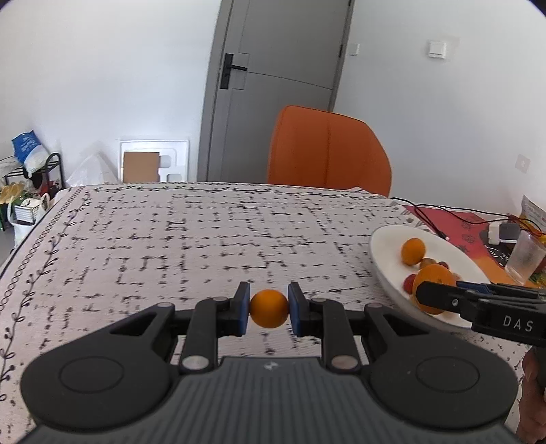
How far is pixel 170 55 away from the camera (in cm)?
118.1

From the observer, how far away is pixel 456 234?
0.488 metres

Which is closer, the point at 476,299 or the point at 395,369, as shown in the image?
the point at 395,369

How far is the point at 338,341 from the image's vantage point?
0.230ft

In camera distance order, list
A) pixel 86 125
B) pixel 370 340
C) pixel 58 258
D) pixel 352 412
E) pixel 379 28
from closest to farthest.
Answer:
pixel 352 412 < pixel 370 340 < pixel 58 258 < pixel 379 28 < pixel 86 125

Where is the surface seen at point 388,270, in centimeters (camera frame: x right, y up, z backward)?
(14.8, -5.3, -29.4)

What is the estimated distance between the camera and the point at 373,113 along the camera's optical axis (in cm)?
124.9

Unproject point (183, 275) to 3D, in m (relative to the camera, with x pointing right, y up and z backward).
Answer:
(-0.087, -0.047, -0.240)

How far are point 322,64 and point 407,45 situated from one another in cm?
66.9

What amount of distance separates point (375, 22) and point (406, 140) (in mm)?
837

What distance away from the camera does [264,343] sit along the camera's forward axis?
19.5 cm

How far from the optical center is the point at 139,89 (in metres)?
1.232

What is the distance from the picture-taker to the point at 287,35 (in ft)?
4.207

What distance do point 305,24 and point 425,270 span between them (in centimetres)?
175.1

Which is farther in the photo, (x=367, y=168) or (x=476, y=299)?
(x=367, y=168)

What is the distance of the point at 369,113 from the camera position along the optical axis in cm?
128.3

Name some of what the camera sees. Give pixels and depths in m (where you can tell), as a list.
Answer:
- orange chair (328, 154): 0.805 m
- red mat (454, 222): 0.556 m
- clear cup (524, 260)
- white adapter (497, 234)
- shoe rack (31, 181)
- small orange fruit (269, 308): 0.123 m

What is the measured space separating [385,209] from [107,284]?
19.20 inches
